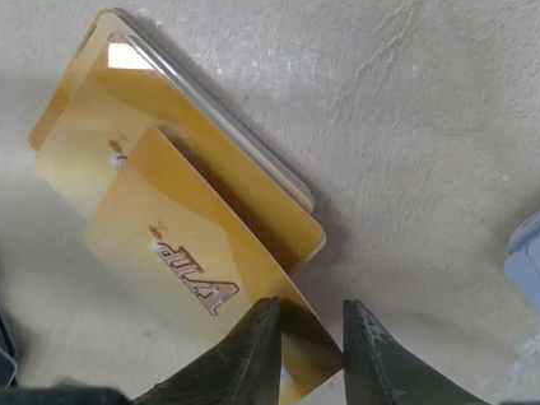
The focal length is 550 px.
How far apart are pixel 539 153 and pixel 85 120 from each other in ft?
0.436

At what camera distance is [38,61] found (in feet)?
0.637

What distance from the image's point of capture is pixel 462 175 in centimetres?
15.2

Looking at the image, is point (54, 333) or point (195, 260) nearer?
point (195, 260)

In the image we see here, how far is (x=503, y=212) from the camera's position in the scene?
0.493 ft

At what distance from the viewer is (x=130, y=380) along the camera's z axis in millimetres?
208

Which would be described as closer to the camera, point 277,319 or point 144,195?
point 277,319

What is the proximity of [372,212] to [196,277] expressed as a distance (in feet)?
0.184

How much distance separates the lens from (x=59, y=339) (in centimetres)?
21.6

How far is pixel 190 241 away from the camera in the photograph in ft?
0.540

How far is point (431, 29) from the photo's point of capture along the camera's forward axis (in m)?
0.148

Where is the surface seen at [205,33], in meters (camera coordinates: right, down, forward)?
(-0.019, -0.051, 0.171)

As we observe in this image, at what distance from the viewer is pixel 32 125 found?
200 millimetres

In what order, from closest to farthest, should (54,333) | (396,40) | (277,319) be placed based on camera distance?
(277,319)
(396,40)
(54,333)

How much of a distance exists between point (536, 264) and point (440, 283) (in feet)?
0.110

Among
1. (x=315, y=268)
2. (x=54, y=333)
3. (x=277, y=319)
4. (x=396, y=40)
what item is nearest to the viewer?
(x=277, y=319)

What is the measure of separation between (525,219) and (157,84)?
0.366ft

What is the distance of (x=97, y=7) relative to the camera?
0.182 meters

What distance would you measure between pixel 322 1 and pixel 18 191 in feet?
0.423

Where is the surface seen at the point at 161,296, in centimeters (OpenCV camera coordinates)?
(-3.4, 2.9, 17.6)

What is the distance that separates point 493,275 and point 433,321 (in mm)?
23

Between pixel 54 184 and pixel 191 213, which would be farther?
pixel 54 184

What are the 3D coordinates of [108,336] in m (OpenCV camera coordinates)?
(-0.059, 0.050, 0.208)
